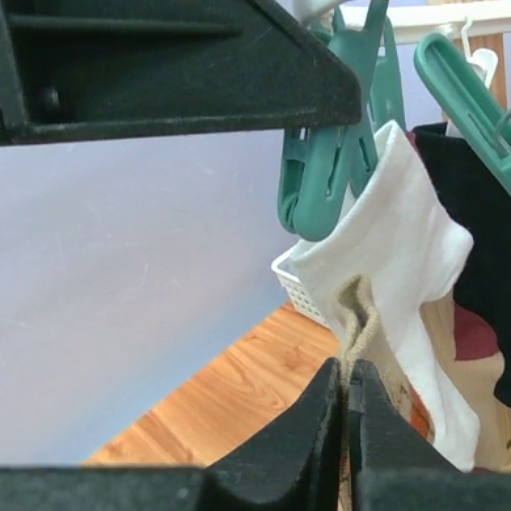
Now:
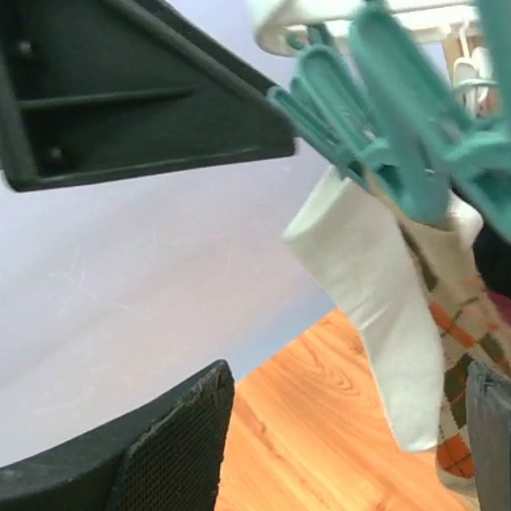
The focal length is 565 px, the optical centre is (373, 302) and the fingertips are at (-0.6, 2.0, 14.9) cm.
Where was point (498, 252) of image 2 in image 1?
[478, 270]
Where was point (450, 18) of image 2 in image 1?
[451, 16]
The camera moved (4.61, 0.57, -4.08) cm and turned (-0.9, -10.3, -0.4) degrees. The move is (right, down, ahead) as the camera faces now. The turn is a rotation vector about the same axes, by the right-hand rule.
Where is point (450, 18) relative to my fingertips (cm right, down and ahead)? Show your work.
Match in image 1: (451, 16)
Lens distortion: small
With the camera's turn undone = (451, 16) rotated by (0.9, 10.3, 0.4) degrees = (562, -7)
Disparity in x = 562 - 450 = 112 px
Pixels from centre = 562 - 373 = 189 px
Depth = (focal length × move right - pixels from centre × move ahead) / disparity = (565 × 4.61 - 189 × (-4.08)) / 112 = (2604.65 - (-771.12)) / 112 = 3375.77 / 112 = 30.1 cm
Right of the camera = (x - centre x) × depth / focal length = (450 - 373) × 30.1 / 565 = 4.1 cm
Down from the camera = (y - centre y) × depth / focal length = (18 - 302) × 30.1 / 565 = -15.1 cm
From the fingertips = (right, down, depth) - fingertips = (4.1, -15.1, 30.1) - (-0.6, 2.0, 14.9) = (4.7, -17.1, 15.2) cm
Between the fingers? no
